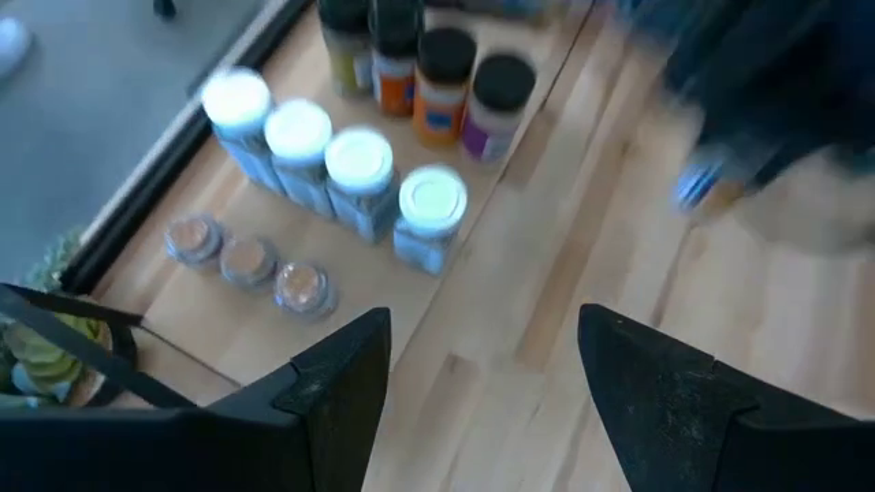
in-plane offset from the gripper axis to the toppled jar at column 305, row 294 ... Left 10.6 cm, down 8.1 cm
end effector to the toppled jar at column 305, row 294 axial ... 18.6 cm
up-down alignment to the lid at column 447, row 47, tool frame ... Up 8.4 cm
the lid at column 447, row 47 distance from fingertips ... 26.8 cm
